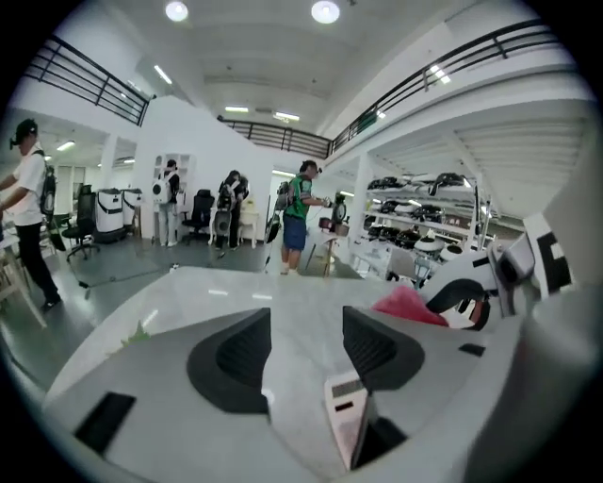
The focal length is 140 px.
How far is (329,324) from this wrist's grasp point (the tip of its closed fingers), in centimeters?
30.3

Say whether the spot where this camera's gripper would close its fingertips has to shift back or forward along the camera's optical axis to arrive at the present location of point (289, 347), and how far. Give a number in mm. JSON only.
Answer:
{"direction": "forward", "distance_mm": 151}

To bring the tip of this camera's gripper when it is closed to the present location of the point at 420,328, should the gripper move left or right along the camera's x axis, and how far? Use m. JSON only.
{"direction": "right", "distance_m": 0.042}

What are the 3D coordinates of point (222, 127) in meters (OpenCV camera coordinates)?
(-1.787, -2.453, 2.366)

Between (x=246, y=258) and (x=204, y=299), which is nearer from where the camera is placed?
(x=204, y=299)

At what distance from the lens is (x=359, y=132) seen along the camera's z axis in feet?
9.639

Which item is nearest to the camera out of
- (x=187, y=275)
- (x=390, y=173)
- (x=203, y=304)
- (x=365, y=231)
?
(x=203, y=304)

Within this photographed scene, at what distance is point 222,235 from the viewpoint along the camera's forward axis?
9.188 ft

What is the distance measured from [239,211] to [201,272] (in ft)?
8.699

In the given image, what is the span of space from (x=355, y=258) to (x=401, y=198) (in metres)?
1.516

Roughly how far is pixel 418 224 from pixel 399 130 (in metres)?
1.484

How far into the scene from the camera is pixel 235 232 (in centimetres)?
286.8

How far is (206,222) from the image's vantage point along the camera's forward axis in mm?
2812

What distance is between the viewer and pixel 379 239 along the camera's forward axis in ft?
7.200

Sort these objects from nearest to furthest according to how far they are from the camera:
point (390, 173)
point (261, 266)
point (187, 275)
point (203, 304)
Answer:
point (203, 304) < point (187, 275) < point (261, 266) < point (390, 173)

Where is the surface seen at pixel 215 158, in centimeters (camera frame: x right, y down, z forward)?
(-195.6, -177.7, 256.1)

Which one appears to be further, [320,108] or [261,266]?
[320,108]

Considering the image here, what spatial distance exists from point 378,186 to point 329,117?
3.996 m

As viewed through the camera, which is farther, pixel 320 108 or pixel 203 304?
pixel 320 108

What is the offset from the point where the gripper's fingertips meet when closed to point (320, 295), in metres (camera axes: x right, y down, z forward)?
(0.049, 0.145, 0.374)

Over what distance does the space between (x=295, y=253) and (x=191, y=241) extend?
259.2 cm

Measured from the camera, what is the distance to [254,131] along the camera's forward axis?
12.310 feet

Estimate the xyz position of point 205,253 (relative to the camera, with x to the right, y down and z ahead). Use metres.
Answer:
(-1.867, 0.250, 2.365)

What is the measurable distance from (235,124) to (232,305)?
17.516 ft

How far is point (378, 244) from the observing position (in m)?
2.246

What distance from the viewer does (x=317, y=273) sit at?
240.2 centimetres

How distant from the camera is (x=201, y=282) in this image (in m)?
0.409
